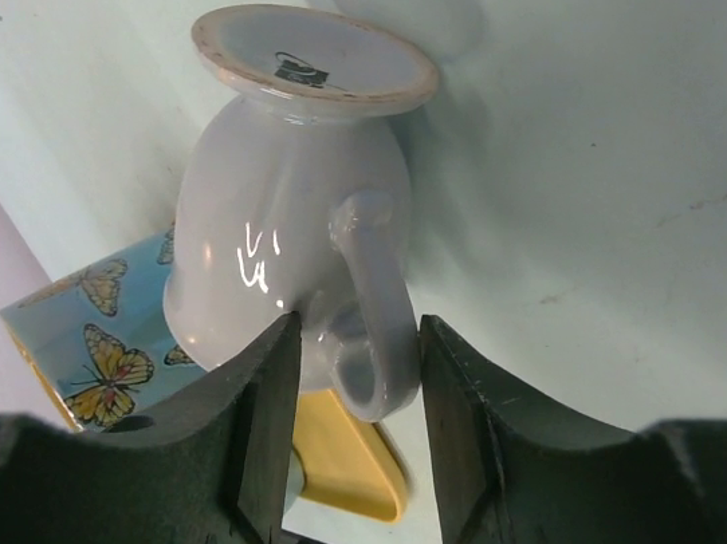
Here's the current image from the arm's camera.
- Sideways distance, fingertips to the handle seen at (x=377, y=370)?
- Right 5 mm
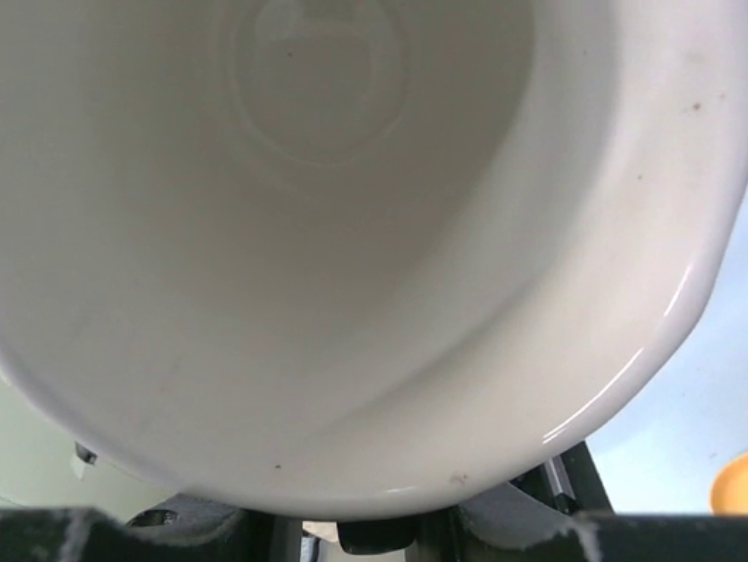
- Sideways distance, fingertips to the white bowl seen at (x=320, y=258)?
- Left 7 mm
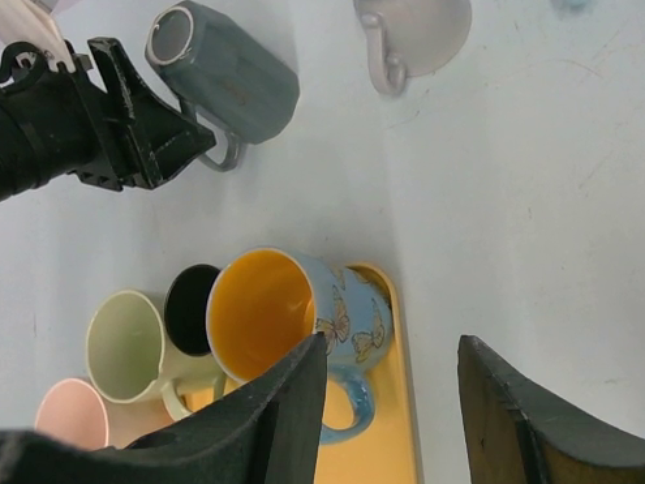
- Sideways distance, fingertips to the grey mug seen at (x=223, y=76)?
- Left 133 mm
